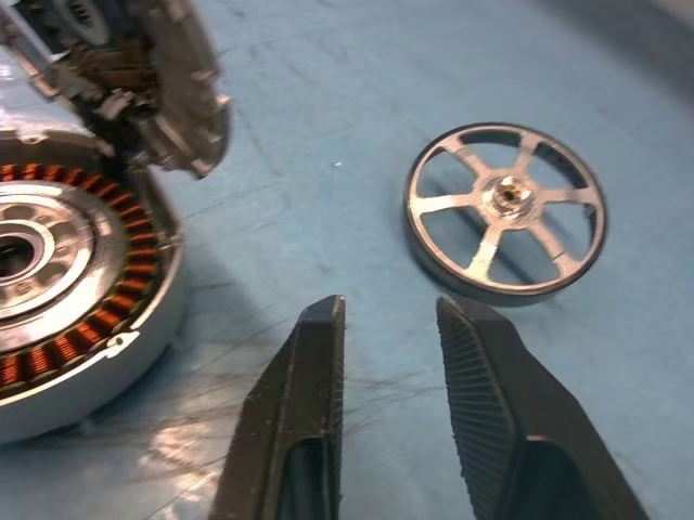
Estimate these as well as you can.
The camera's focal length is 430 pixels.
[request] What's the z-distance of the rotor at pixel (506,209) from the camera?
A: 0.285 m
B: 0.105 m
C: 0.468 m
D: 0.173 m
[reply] D
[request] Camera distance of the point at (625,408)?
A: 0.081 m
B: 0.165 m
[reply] B
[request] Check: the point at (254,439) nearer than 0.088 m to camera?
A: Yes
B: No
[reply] A
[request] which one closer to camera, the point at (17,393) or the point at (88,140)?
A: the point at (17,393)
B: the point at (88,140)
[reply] A
